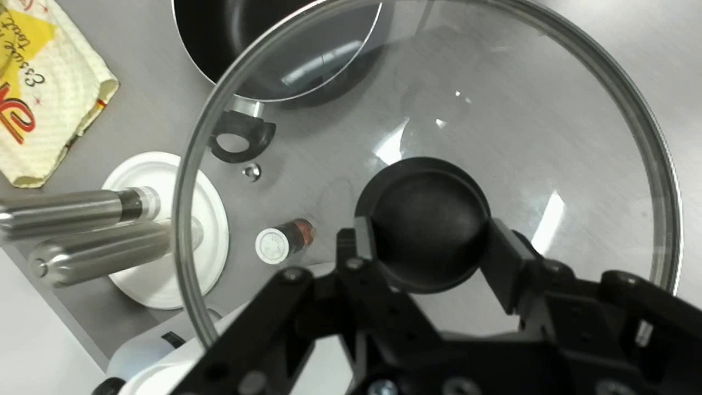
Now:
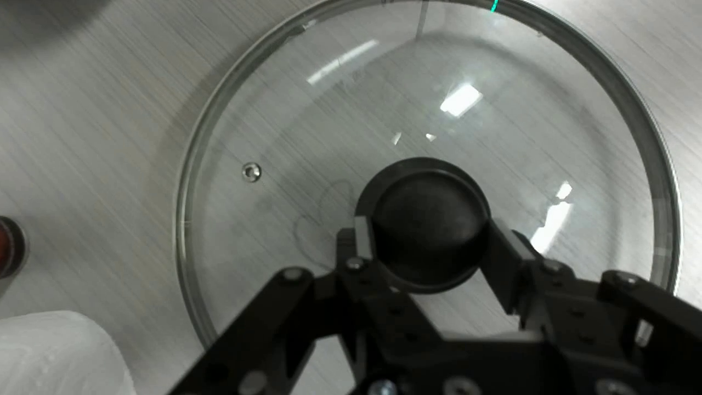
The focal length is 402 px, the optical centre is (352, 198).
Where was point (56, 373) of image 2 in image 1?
hidden
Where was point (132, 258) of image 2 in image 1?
hidden
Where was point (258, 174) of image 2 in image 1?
moved
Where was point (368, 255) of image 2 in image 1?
on the gripper
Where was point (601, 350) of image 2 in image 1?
on the gripper
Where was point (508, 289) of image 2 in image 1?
on the gripper
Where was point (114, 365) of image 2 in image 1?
hidden
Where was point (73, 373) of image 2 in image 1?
hidden
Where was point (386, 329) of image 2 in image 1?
on the gripper
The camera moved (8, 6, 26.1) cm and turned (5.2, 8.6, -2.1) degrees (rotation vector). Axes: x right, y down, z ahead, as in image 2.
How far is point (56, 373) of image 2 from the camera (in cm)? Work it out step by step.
In image 1: hidden, so can't triangulate
Depth ≈ 20.5 cm
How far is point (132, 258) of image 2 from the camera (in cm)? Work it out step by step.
In image 1: hidden, so can't triangulate
Depth ≈ 25.1 cm
